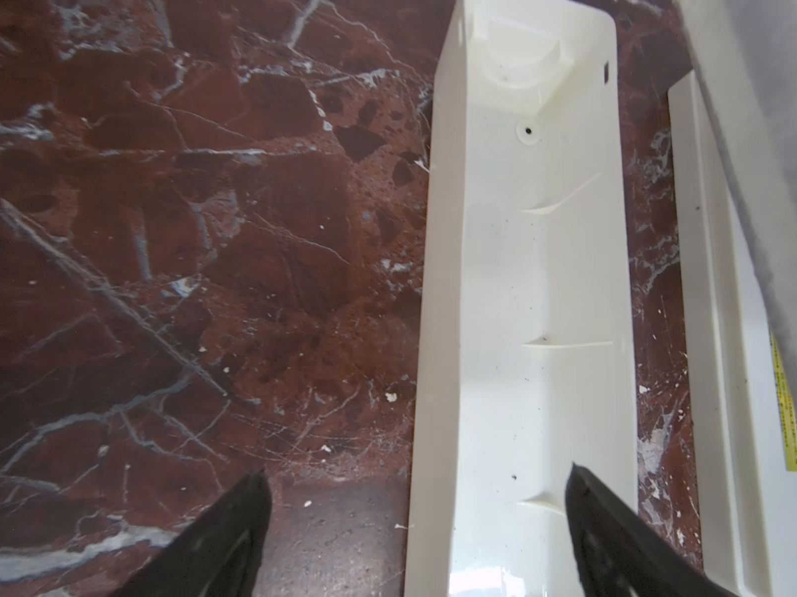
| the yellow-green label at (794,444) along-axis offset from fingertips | 8 centimetres |
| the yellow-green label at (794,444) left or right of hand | right |
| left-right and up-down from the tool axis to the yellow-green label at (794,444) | right 23 centimetres, down 8 centimetres |
